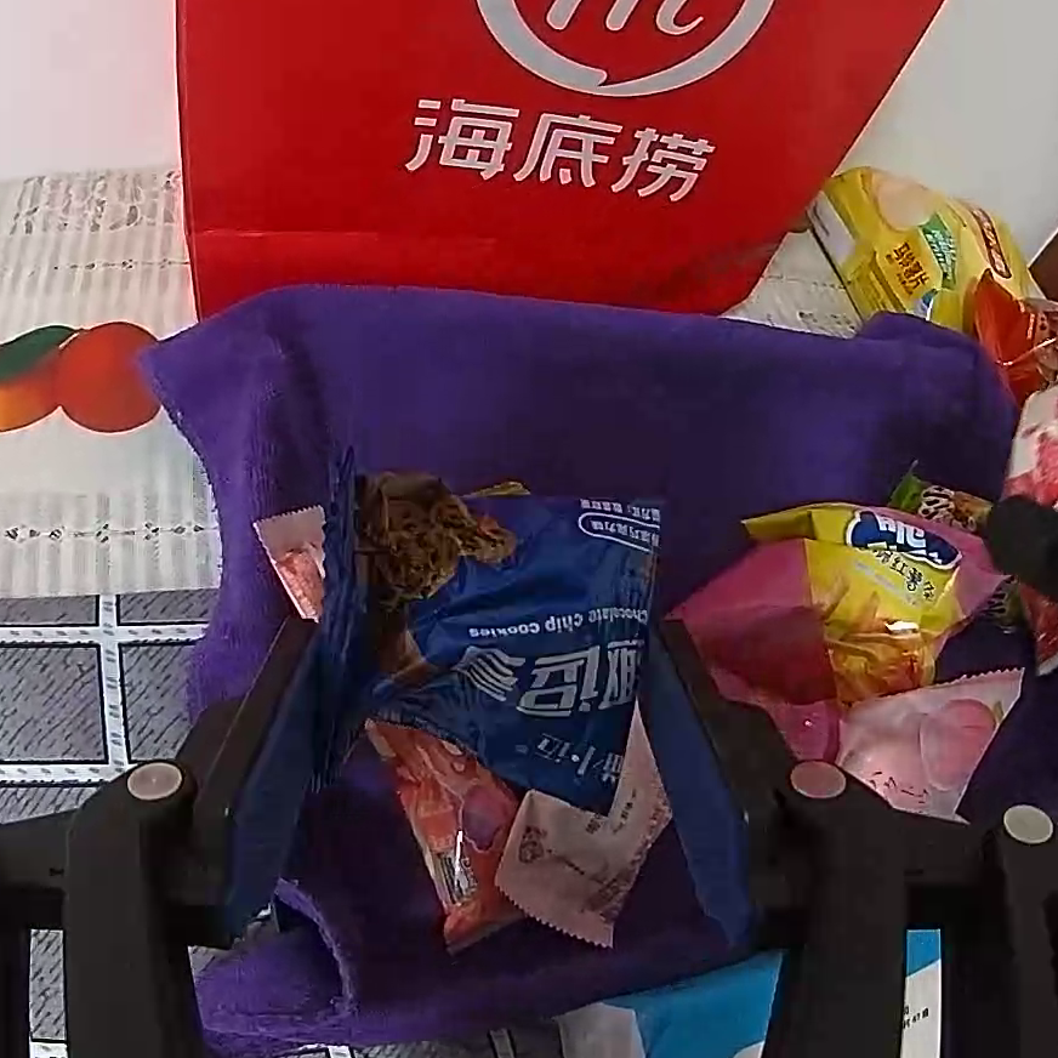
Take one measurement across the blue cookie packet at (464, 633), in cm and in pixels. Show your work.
Physical span ≈ 4.8 cm
Endpoints: (322, 616), (642, 656)
Span in pixels = sqrt((642 - 322)^2 + (656 - 616)^2) = 322 px
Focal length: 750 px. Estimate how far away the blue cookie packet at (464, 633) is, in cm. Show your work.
Distance = focal length * physical span / span in pixels = 750 * 4.8 / 322 = 11.2 cm
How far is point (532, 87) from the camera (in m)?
0.190
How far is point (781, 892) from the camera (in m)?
0.061
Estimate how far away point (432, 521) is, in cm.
11.2
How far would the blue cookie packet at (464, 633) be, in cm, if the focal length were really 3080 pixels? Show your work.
Distance = focal length * physical span / span in pixels = 3080 * 4.8 / 322 = 45.9 cm
